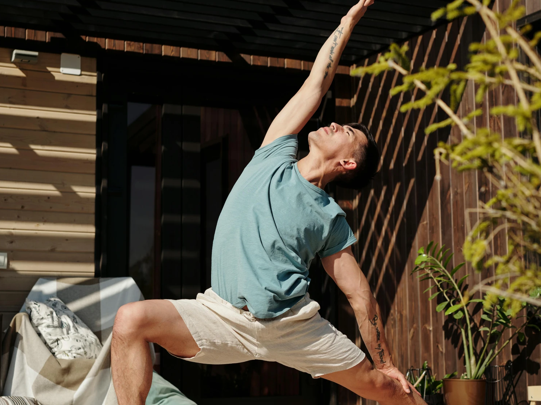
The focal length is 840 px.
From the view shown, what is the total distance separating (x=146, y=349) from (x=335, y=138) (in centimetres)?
106

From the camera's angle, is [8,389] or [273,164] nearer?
[273,164]

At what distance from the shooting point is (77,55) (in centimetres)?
597

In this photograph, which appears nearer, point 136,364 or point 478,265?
point 478,265

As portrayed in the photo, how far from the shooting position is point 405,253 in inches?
240

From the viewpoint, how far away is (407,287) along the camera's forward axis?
237 inches

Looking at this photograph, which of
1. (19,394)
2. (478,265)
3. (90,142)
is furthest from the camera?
(90,142)

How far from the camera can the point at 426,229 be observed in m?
5.90

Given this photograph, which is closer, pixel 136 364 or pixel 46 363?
pixel 136 364

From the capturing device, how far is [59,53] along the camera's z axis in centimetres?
596

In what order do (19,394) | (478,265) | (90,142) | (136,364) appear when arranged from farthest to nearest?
1. (90,142)
2. (19,394)
3. (136,364)
4. (478,265)

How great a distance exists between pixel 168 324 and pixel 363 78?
427cm

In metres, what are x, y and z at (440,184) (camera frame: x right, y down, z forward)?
(1.17, -0.13, 5.74)

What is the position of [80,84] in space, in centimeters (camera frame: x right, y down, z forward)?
(-135, -84, 598)

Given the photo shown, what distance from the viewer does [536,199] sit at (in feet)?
3.48

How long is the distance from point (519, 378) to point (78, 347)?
2.68m

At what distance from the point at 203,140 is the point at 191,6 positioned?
3.85ft

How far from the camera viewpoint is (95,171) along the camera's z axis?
234 inches

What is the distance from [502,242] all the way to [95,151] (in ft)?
9.41

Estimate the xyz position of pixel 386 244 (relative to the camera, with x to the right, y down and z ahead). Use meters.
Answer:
(0.87, 0.32, 6.30)

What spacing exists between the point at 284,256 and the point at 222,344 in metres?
0.37

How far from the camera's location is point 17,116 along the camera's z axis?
5.80 m

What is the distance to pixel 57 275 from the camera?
575 cm
